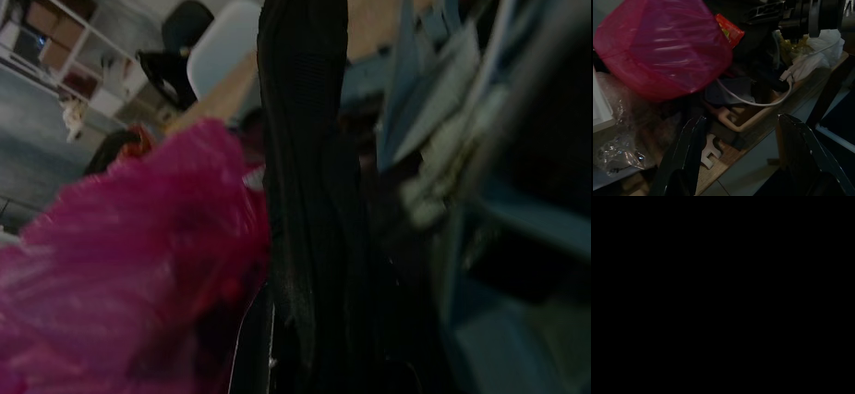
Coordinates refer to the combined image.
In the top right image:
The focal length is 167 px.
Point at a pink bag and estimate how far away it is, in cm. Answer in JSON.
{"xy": [662, 45], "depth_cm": 17.9}
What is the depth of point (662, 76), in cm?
18.1
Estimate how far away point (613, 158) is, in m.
0.191
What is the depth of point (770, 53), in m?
0.337
